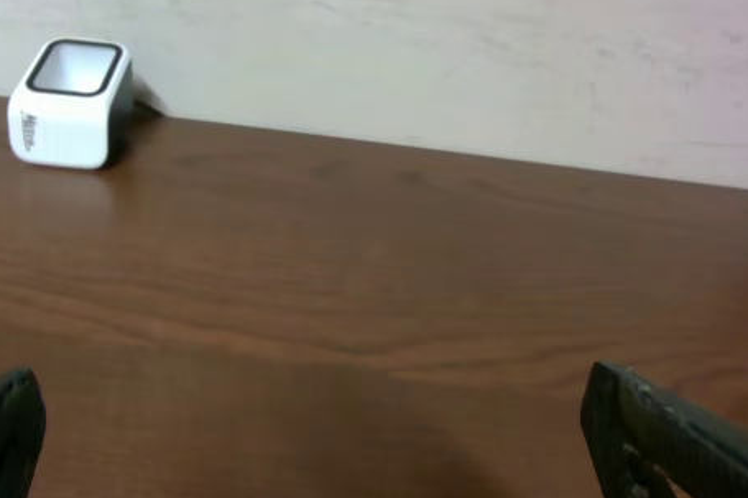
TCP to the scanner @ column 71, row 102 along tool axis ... 379mm.
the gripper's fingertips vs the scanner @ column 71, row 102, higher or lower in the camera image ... Lower.
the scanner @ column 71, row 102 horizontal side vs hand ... Left.
